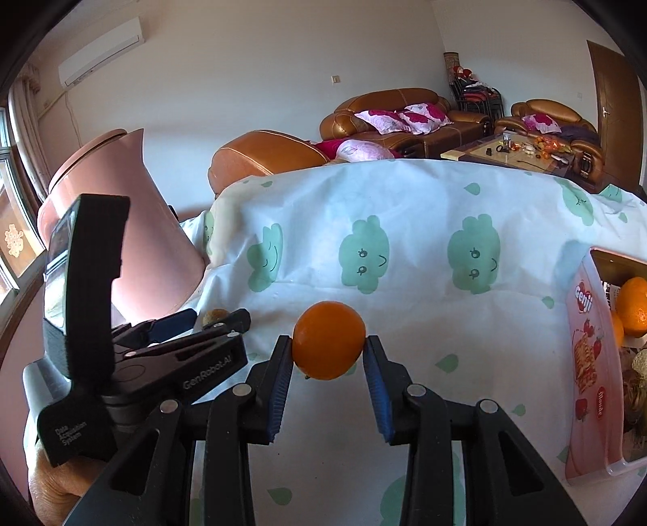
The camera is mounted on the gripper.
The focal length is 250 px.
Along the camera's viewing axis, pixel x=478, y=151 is 123 centimeters out.
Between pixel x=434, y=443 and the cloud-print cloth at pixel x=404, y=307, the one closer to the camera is pixel x=434, y=443.
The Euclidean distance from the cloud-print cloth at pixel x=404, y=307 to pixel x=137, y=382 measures 17 centimeters.
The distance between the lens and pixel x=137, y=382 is 7 centimeters.
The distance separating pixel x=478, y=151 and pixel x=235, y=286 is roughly 169 centimeters.
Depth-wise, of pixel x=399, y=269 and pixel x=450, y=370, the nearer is pixel x=450, y=370.
